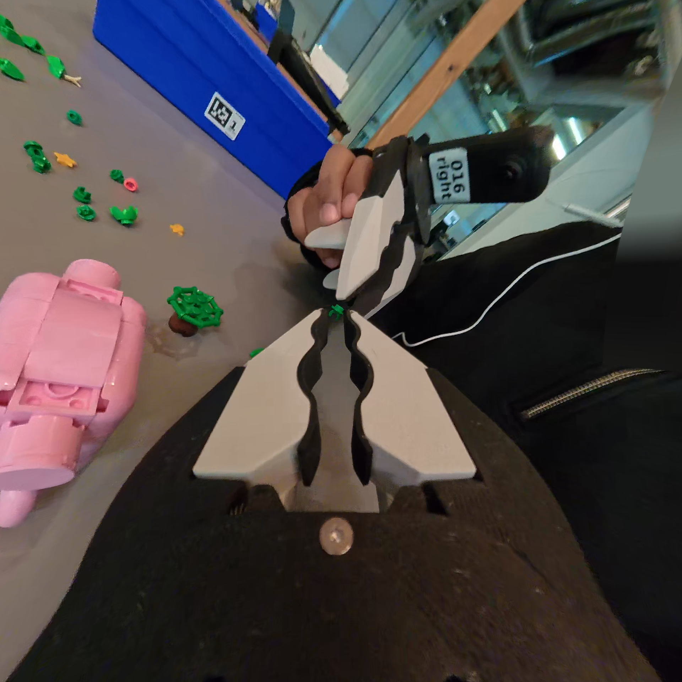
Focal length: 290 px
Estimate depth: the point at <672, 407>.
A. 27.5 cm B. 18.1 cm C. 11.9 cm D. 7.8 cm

B.

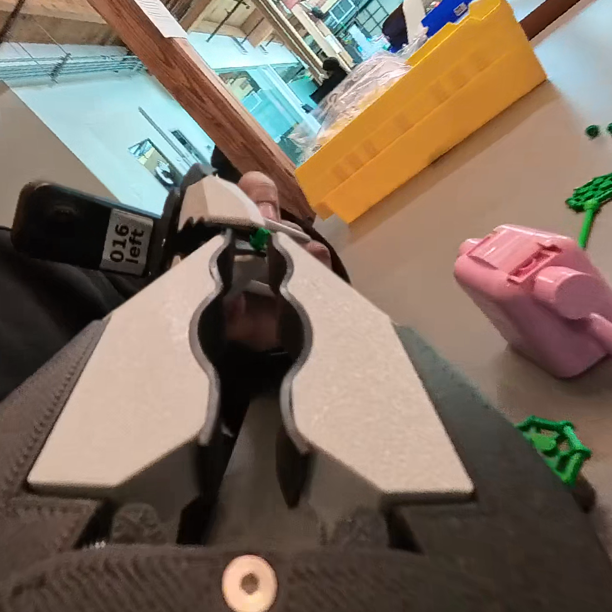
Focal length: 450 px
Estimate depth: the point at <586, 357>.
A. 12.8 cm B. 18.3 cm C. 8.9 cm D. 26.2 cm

B.

